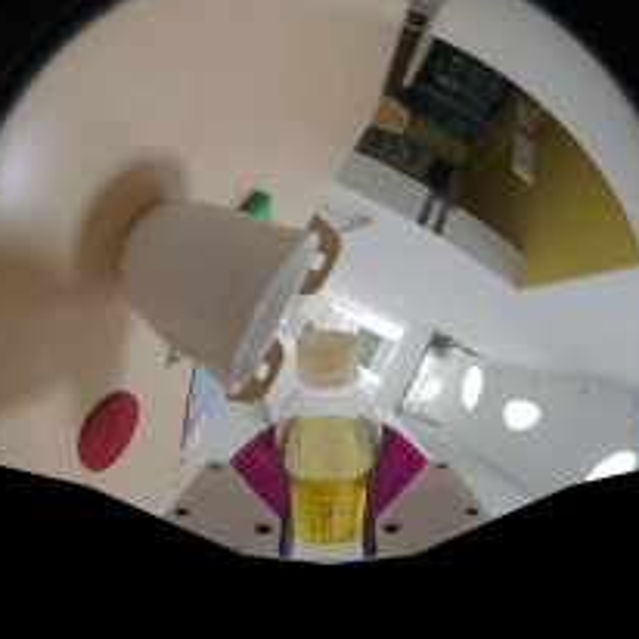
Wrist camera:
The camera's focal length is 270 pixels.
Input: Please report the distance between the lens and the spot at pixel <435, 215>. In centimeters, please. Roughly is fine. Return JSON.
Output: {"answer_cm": 374}
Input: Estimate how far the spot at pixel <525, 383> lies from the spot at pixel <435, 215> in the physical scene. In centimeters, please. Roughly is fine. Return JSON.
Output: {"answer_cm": 456}
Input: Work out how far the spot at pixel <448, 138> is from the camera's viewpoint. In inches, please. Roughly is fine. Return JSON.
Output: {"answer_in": 228}
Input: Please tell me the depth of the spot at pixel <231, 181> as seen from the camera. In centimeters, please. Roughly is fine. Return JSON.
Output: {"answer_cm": 23}
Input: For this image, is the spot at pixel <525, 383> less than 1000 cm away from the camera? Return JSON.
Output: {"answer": true}
